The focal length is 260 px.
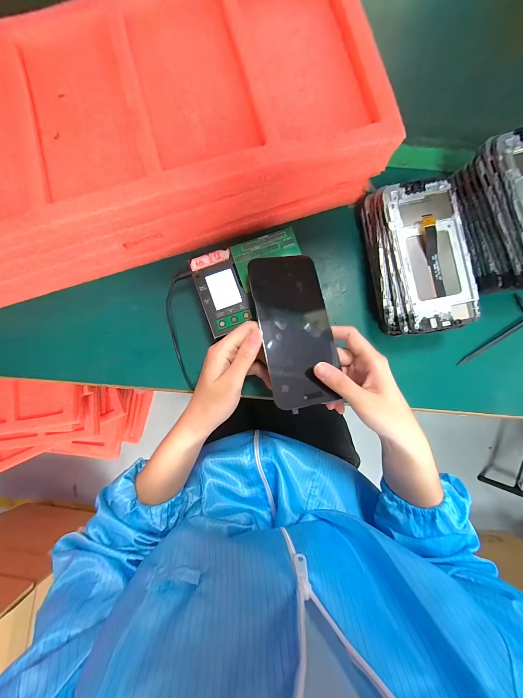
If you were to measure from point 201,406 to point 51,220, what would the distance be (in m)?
0.205

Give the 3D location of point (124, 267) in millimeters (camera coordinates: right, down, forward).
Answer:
(-167, -99, 313)

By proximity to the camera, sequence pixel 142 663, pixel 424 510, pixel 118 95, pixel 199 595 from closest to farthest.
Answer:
pixel 142 663, pixel 199 595, pixel 118 95, pixel 424 510

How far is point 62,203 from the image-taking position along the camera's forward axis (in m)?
0.219

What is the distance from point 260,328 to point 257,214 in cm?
14.5

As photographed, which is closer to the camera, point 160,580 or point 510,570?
point 160,580

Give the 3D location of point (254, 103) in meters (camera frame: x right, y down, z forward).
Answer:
(-0.007, -0.219, 0.230)

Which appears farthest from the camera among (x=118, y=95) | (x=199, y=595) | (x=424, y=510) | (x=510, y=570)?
(x=510, y=570)

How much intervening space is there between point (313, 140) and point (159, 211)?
0.150 metres

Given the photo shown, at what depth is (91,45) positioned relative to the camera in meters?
0.239

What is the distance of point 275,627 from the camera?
0.185 metres

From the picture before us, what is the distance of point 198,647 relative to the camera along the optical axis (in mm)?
182

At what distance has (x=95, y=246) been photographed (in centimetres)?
26.1

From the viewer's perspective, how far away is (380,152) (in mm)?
242

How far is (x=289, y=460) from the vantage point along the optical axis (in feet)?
1.216

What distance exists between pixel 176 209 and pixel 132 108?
0.094 metres

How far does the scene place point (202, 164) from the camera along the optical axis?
0.219 m

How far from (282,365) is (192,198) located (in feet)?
0.570

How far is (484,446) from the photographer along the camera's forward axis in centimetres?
106.0

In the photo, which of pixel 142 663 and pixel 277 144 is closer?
pixel 142 663

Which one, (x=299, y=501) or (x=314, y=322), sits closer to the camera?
(x=314, y=322)

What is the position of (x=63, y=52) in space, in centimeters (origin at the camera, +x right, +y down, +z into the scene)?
(-18.5, -27.7, 24.0)

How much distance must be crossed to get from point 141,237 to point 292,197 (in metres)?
0.171
